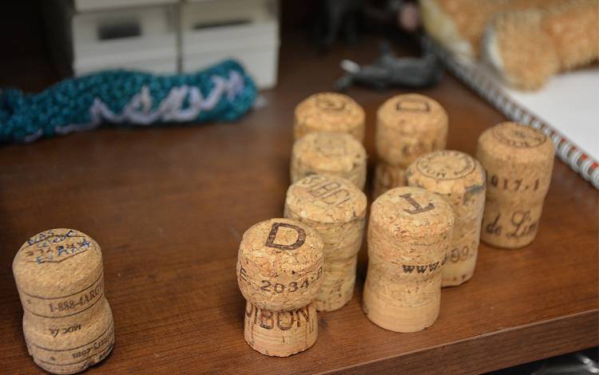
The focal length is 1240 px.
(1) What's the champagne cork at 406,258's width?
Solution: 1.1 in
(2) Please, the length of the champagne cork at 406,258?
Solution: 2.0 in
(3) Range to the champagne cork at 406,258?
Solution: 17.1 in
